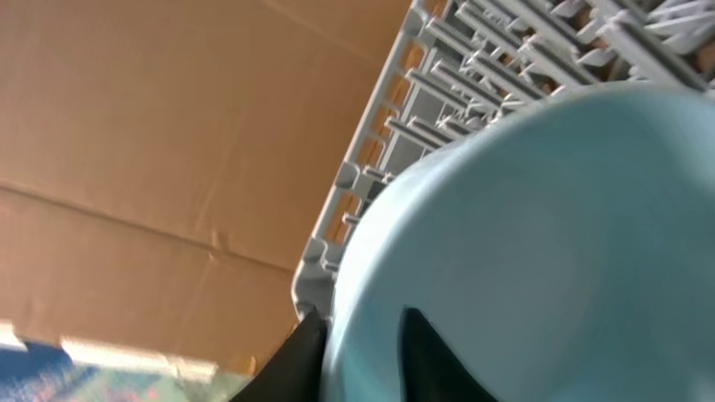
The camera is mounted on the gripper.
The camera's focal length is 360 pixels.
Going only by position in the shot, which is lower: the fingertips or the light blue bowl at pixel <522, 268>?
the fingertips
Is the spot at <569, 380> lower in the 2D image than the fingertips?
yes
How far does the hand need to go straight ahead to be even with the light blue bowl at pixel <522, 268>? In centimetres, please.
3.0 cm
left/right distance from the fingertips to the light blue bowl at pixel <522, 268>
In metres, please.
0.056 m right
